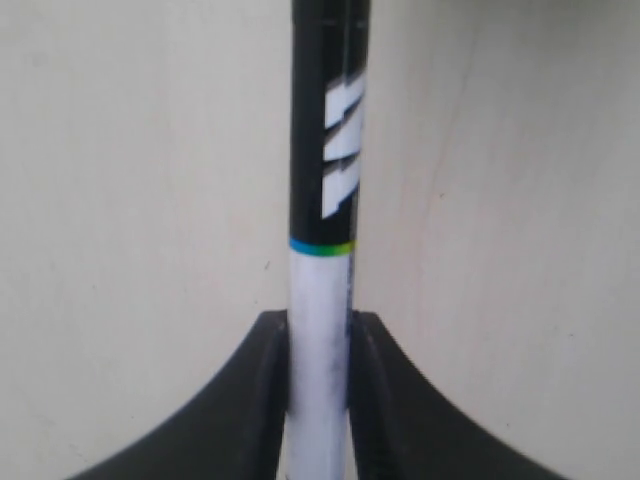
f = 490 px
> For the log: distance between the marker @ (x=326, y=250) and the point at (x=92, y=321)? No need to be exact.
0.15m
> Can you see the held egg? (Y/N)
N
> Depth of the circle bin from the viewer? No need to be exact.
circle bin not visible
